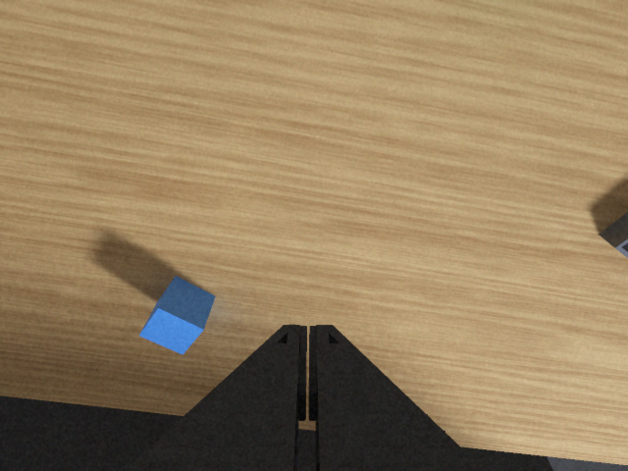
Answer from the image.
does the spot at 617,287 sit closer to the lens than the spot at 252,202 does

no

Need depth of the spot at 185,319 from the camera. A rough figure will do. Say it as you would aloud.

eight inches

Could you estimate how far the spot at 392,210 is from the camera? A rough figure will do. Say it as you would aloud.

seven inches

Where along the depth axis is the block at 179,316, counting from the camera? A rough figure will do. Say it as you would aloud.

eight inches

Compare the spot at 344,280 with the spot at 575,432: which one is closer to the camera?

the spot at 344,280

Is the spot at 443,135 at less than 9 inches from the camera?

yes

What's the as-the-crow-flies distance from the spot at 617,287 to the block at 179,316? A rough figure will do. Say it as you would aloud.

ten inches

